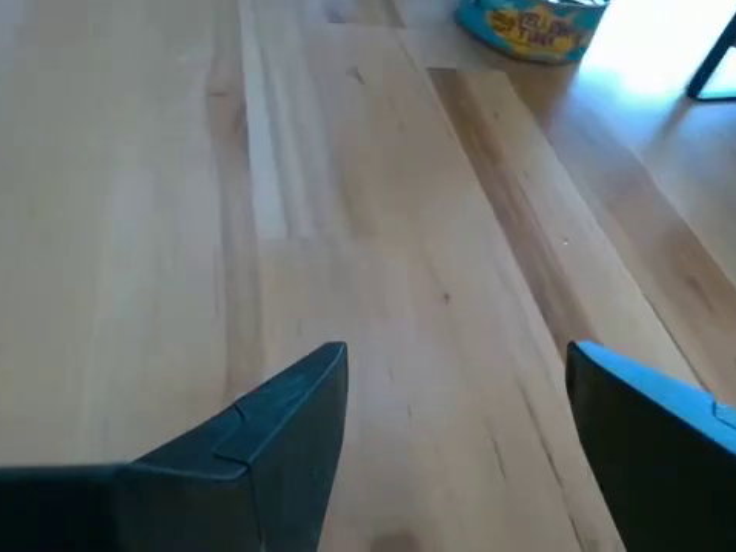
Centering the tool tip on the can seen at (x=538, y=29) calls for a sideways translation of 55 mm to the right.
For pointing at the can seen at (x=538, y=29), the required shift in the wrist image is up.
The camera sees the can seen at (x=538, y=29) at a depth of 268 mm.
